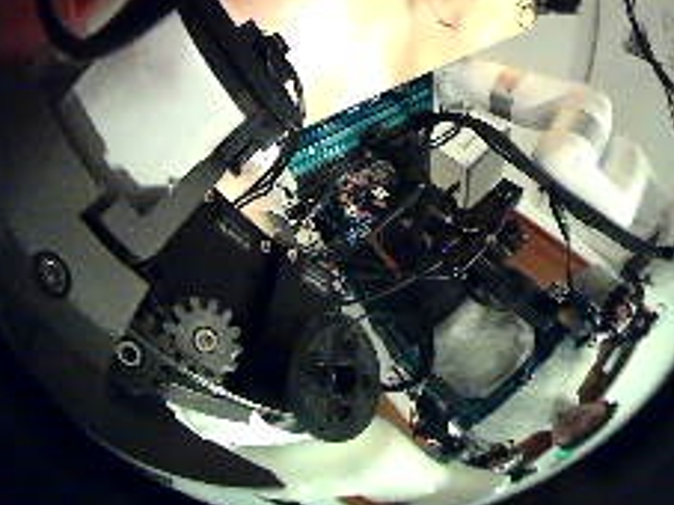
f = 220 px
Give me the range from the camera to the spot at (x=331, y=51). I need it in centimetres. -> I'd estimate 18.1 cm.
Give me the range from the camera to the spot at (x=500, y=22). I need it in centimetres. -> I'd estimate 21.4 cm.
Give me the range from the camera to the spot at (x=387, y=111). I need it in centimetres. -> I'd estimate 33.8 cm.
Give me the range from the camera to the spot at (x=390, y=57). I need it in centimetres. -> I'd estimate 21.2 cm.
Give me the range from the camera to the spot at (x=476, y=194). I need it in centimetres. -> I'd estimate 121.9 cm.
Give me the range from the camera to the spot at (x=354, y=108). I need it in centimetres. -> I'd estimate 31.3 cm.
